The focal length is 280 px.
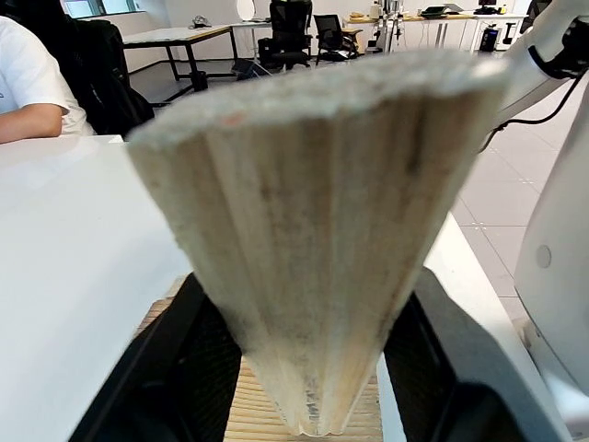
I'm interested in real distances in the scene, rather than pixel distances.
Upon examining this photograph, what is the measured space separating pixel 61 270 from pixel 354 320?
0.47 meters

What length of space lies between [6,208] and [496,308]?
0.80 meters

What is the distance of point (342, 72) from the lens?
45mm

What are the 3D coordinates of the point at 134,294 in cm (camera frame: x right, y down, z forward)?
(-20.9, 6.7, 34.5)

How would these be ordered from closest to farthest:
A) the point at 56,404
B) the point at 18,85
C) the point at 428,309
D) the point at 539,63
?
the point at 428,309, the point at 56,404, the point at 539,63, the point at 18,85

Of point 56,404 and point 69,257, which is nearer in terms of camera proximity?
point 56,404

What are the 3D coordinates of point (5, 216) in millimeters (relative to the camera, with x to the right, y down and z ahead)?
(-532, -41, 492)

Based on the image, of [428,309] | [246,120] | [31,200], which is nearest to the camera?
[246,120]

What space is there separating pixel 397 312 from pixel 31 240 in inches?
22.89

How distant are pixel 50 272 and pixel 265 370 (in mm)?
449

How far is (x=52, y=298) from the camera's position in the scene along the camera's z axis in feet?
1.13

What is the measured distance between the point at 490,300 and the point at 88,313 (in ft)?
1.50

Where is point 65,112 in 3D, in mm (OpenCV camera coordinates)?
(-768, -408, 895)

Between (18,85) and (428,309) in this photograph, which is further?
(18,85)

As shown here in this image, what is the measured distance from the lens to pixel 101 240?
16.78 inches

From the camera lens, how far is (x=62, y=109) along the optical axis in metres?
0.86

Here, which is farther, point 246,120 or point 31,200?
point 31,200

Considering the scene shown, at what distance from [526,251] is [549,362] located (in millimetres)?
102

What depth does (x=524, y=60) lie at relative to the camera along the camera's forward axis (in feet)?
1.10

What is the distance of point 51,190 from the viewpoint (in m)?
0.56

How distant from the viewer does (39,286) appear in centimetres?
36.1

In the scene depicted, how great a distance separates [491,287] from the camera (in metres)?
0.32

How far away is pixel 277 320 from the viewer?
0.205 ft
